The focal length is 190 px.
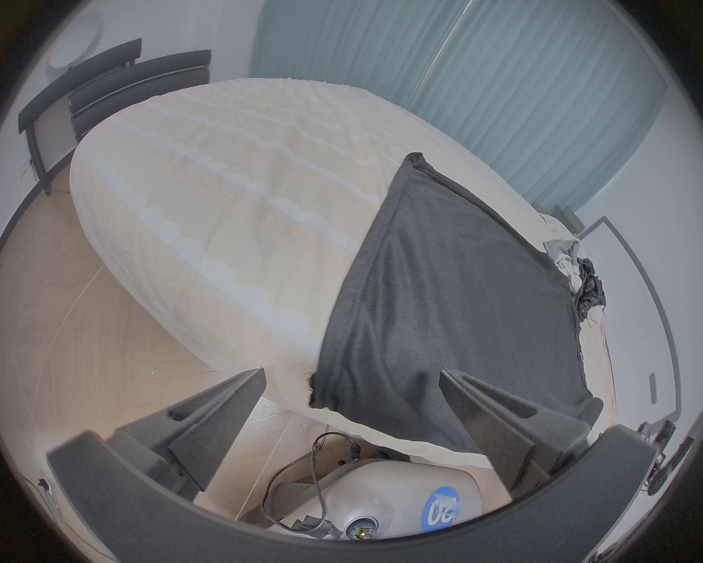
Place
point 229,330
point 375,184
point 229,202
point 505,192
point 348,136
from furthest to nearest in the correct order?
point 505,192 → point 348,136 → point 375,184 → point 229,202 → point 229,330

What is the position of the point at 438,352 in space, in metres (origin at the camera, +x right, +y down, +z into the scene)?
(0.062, 0.050, 0.122)

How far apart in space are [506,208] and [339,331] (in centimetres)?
66.6

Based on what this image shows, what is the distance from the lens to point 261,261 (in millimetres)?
116

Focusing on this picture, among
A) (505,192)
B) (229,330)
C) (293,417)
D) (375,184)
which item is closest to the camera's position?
(229,330)

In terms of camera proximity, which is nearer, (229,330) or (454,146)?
(229,330)

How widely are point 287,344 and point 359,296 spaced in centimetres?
5.4

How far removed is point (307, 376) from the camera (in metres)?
0.105

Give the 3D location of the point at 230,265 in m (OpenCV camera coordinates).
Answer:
(-0.076, -0.009, 0.108)

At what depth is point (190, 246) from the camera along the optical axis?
104 millimetres

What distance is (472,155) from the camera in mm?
797

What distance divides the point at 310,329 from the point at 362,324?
32 mm

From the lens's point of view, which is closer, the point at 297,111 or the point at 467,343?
the point at 467,343

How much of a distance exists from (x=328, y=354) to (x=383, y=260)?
0.079 m

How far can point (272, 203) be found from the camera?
5.55 inches

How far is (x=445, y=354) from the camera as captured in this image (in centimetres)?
12.3

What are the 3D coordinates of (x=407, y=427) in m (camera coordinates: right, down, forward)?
(0.036, 0.093, 0.099)

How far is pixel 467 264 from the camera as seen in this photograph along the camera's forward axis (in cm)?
18.9

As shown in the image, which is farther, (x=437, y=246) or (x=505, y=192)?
(x=505, y=192)

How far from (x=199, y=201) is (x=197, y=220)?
0.067 ft

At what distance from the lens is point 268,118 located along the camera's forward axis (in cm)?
22.4

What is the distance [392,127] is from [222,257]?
0.549 metres

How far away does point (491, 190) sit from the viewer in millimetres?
498
